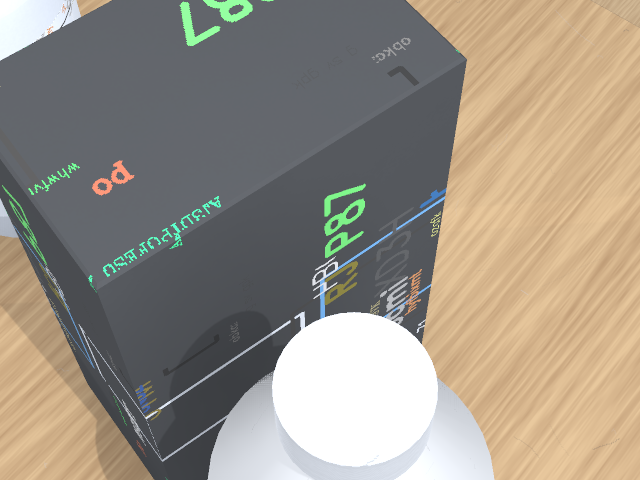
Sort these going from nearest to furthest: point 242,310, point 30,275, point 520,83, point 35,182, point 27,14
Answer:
1. point 35,182
2. point 242,310
3. point 27,14
4. point 30,275
5. point 520,83

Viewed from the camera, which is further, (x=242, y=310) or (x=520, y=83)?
(x=520, y=83)

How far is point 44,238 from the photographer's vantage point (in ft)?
0.84

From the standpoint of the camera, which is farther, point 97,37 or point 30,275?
point 30,275

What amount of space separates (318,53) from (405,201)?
52mm

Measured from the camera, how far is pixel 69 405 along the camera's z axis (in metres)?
0.39

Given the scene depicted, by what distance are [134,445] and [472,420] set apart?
0.482ft

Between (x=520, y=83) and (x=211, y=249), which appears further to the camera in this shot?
(x=520, y=83)

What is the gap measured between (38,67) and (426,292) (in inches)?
5.71

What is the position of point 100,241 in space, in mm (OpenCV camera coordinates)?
(-44, 0, 231)

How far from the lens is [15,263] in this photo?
1.378ft

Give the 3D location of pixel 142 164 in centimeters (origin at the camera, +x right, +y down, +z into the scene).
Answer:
(-3.7, -1.6, 24.0)

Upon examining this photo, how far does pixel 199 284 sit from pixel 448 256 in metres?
0.18

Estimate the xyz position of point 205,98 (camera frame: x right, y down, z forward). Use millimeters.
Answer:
(-25, -31, 249)

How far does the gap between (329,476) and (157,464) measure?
137 millimetres

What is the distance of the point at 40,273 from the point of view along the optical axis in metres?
0.31

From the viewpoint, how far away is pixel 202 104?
0.814 ft

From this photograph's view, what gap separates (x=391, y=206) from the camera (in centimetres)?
28.7

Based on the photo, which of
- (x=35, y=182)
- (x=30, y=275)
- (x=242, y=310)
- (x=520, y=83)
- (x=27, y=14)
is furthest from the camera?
(x=520, y=83)

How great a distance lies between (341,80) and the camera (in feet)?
0.82

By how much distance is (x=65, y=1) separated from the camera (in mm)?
356

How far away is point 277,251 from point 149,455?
0.344 feet

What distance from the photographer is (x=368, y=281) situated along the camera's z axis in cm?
31.3
